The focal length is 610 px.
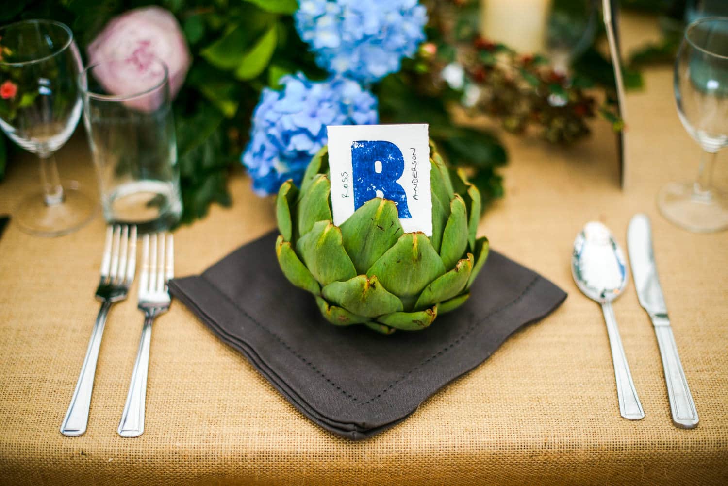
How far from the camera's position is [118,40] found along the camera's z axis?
0.67 m

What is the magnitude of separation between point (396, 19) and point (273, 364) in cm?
38

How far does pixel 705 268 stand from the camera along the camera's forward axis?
655 mm

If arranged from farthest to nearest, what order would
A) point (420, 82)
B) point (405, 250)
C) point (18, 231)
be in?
1. point (420, 82)
2. point (18, 231)
3. point (405, 250)

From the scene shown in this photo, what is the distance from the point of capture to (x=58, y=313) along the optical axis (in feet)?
1.98

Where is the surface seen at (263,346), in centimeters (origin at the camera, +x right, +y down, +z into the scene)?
(-9, 9, 56)

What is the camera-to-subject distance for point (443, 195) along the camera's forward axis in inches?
21.2

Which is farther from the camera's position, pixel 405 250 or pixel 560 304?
pixel 560 304

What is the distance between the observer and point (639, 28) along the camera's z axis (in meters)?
1.02

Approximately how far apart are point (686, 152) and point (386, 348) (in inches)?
20.9

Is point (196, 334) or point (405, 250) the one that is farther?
point (196, 334)

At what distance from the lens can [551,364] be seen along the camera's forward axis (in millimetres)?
561

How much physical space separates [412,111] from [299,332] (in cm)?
37

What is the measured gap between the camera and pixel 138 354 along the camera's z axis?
0.56 meters

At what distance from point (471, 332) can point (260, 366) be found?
0.65ft

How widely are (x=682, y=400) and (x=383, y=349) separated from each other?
0.26 m

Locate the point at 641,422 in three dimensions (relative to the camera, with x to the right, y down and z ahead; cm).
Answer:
(23, 15, 51)

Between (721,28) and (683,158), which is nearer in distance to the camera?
(721,28)

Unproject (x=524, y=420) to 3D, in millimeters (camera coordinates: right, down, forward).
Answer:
(135, 150, 515)

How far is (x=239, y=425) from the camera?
0.51 m

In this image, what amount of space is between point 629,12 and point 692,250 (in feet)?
1.89

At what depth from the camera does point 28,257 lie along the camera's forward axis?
67cm

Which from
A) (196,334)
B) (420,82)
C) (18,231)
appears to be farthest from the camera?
(420,82)
